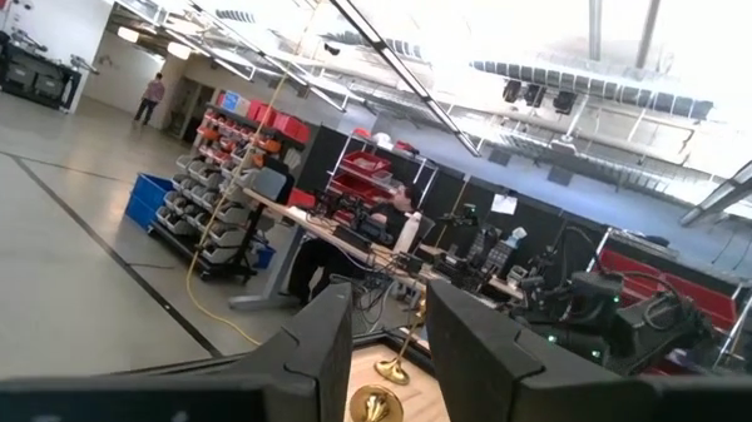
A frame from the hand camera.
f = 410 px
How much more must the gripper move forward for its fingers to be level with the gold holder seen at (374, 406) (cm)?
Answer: The gold holder seen at (374, 406): 29.2 cm.
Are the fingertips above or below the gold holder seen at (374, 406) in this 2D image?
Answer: The fingertips appear above the gold holder seen at (374, 406) in the 2D image.
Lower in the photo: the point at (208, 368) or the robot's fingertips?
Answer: In the photo, the point at (208, 368) appears lower than the robot's fingertips.
